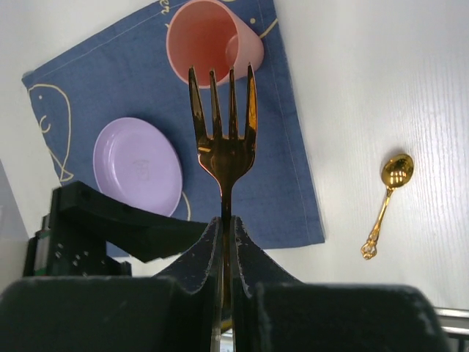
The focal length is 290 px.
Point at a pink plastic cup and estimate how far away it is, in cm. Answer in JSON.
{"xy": [207, 38], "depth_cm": 35.6}
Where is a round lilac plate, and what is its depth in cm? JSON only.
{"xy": [135, 161], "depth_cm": 53.4}
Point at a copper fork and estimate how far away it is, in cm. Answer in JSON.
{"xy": [225, 155], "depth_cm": 13.8}
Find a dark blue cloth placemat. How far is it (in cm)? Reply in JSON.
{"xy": [116, 75], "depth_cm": 50.2}
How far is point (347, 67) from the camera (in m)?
0.365
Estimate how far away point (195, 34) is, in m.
0.336
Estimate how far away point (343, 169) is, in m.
0.400
